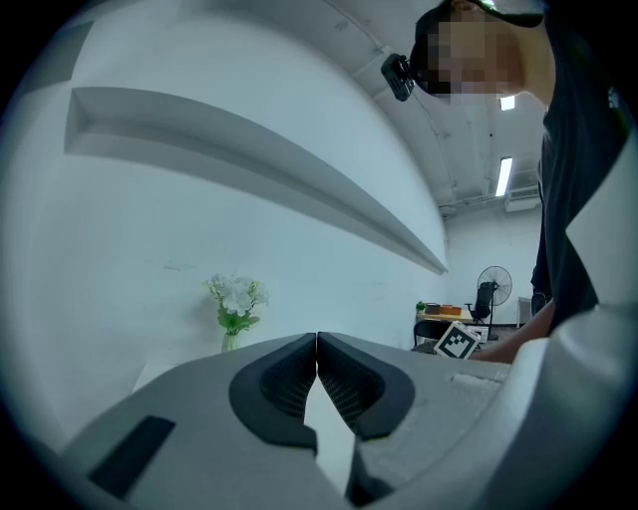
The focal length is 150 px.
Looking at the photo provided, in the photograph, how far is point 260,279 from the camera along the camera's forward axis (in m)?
0.477

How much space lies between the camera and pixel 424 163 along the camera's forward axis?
1838 mm

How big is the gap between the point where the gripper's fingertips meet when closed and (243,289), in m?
0.264

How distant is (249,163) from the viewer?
0.489 m

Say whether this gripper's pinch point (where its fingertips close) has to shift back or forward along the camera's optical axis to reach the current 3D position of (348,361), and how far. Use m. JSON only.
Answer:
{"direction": "back", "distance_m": 0.042}

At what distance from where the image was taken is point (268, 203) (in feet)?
1.723

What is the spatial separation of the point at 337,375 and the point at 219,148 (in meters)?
0.676

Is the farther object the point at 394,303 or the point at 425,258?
the point at 425,258

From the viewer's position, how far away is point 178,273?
326 mm

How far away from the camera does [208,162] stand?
39.5cm

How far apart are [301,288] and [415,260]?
1506mm

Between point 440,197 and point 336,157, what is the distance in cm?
319.1

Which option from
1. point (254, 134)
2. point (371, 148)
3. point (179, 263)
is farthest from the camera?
point (371, 148)

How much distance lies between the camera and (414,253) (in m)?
1.530

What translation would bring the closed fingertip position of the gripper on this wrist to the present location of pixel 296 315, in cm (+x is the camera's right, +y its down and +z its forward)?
(-9.3, 17.4, 43.1)

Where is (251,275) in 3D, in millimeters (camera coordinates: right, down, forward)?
(-217, 66, 460)

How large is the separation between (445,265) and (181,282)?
3.497 metres

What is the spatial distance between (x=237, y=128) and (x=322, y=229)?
1.658 feet

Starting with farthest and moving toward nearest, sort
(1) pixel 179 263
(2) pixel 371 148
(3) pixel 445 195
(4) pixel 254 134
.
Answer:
(3) pixel 445 195 > (2) pixel 371 148 > (4) pixel 254 134 > (1) pixel 179 263

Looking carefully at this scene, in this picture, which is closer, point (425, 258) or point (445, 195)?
point (425, 258)

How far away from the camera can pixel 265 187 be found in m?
0.523

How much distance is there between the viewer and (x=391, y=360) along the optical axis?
0.062 meters

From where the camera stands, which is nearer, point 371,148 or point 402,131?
point 371,148

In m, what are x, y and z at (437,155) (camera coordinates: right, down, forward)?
(1.736, -1.464, 1.640)

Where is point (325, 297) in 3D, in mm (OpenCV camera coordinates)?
(28, 184, 639)

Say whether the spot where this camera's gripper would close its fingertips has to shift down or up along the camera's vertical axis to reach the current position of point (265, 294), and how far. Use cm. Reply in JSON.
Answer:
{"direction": "down", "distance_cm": 4.2}

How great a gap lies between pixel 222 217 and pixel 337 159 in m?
0.488
